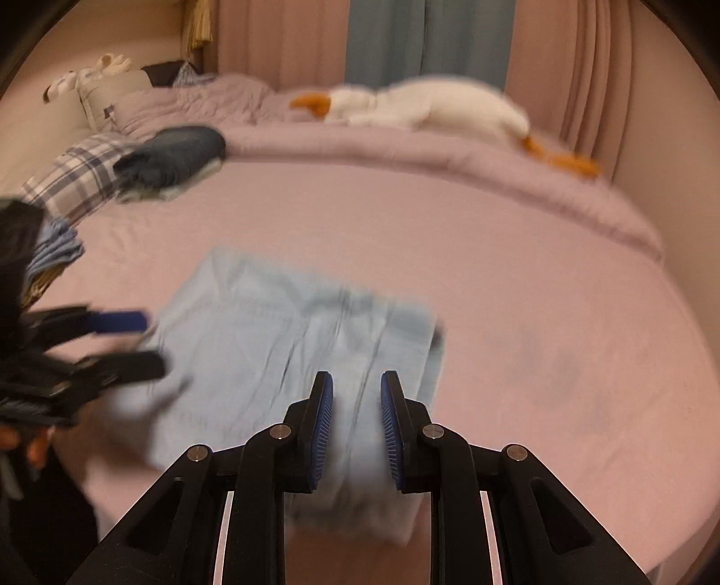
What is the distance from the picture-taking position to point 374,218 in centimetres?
37.9

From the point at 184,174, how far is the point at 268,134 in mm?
226

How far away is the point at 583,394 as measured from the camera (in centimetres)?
17.9

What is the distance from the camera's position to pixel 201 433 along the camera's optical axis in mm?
136

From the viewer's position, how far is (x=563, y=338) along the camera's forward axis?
0.750 ft

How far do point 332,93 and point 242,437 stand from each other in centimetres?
89.9

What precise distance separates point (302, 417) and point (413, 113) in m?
0.75

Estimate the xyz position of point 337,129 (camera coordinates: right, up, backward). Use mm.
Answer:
(-52, 381, -567)

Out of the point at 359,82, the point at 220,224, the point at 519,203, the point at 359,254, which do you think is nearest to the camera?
the point at 359,254

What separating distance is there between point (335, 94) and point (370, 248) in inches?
26.64

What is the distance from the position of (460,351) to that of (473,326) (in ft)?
0.12

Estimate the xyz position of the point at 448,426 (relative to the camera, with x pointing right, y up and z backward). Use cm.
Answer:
(6.1, -9.1, -16.7)

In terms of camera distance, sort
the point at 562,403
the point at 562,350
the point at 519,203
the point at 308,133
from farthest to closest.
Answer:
the point at 308,133 > the point at 519,203 > the point at 562,350 > the point at 562,403

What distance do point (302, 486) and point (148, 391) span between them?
17.8 centimetres

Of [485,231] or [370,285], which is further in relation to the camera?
[485,231]

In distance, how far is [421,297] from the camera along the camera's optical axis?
26.2 cm

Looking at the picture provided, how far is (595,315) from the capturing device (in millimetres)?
254

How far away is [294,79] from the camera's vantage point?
110.2 cm

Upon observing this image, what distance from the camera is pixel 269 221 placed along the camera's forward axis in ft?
1.20

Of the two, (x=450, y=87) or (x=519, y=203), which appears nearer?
(x=519, y=203)

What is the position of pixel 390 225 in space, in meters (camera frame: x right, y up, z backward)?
(0.041, 0.091, -0.367)

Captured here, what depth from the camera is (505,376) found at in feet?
0.65

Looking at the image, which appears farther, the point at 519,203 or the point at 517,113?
the point at 517,113
